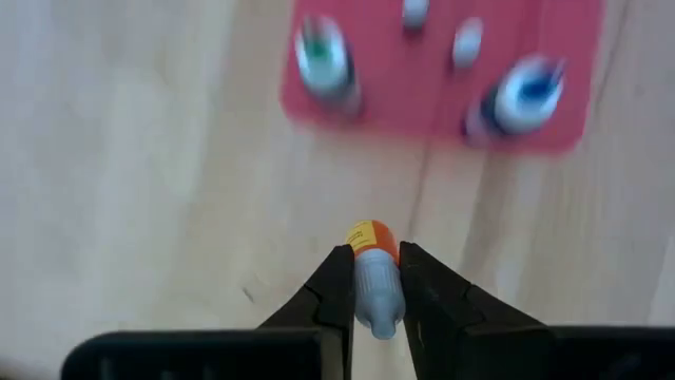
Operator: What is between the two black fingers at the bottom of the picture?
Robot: A small orange, yellow and grey bottle
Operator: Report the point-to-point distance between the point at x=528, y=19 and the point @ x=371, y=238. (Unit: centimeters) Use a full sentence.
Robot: distance from the point at x=528, y=19 to the point @ x=371, y=238 is roughly 24.4 centimeters
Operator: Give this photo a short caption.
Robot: Gripper holding a small bottle over wood
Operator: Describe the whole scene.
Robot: A black gripper holds a small bottle with orange and yellow on it above a pale wooden surface. Near the top is a pinkish-red flat tray or mat with two bottles on it, one with a green tip and one with a blue tip. Two small whitish pieces sit between them, and that part of the picture is blurry.
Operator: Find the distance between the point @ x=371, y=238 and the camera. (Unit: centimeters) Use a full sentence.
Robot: The distance from the camera to the point @ x=371, y=238 is 11.0 centimeters.
